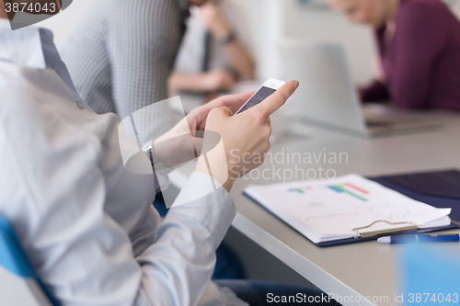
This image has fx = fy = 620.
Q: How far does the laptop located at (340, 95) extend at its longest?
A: 40.1 centimetres
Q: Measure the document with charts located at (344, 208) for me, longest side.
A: 29.4 centimetres
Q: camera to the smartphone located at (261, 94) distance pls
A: 82.1 centimetres
